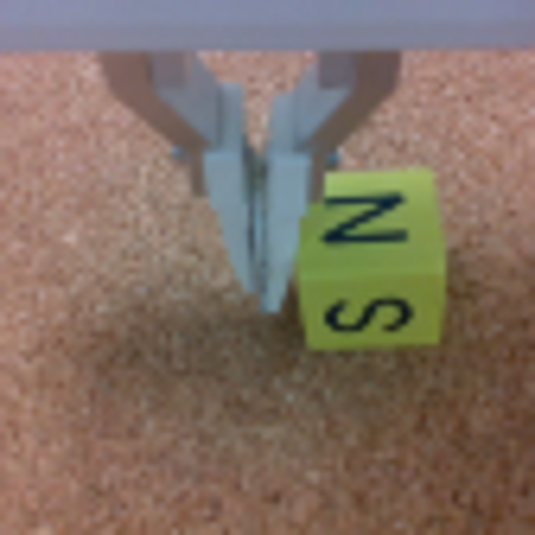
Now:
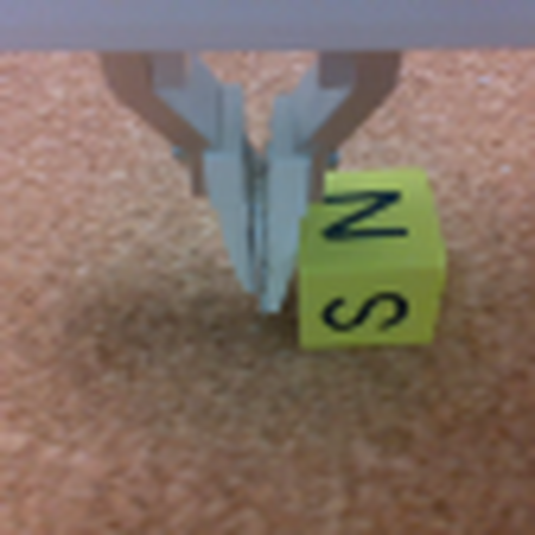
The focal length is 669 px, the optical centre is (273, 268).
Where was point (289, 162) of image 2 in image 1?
moved
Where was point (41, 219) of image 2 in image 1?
out of view
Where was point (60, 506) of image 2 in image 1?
out of view
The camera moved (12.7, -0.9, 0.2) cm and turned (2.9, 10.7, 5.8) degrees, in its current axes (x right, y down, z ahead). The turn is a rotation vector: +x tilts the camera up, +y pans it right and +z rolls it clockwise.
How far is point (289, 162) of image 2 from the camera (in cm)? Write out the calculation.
Same point in image 1: it moved, so can't triangulate
Depth by eye: about 14.0 cm
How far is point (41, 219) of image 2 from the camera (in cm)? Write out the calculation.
Same point in image 1: out of view, so can't triangulate
Depth by eye: about 22.1 cm
